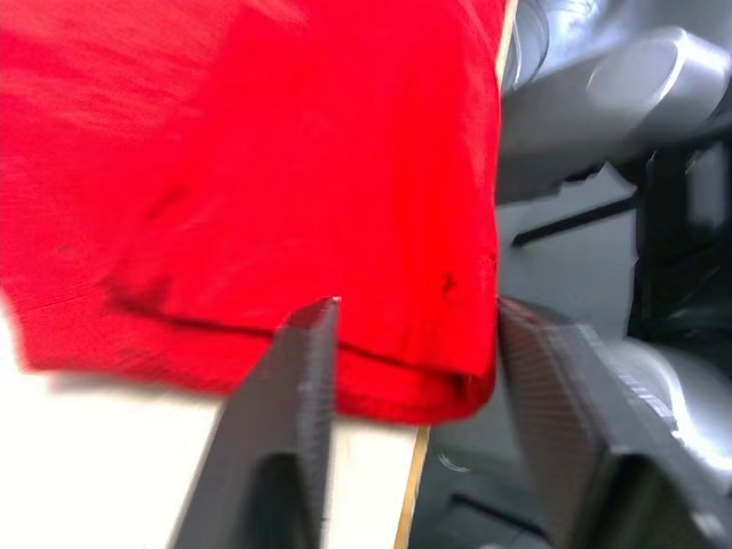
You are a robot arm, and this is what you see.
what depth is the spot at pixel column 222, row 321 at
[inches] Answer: 4.1
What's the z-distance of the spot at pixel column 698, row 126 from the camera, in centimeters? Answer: 27.2
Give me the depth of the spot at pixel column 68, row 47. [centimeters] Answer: 12.5
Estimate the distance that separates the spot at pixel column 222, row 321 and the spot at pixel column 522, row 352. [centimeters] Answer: 6.5
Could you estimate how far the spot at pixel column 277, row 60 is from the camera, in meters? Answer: 0.140
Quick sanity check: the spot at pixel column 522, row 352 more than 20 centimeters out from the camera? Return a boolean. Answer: False
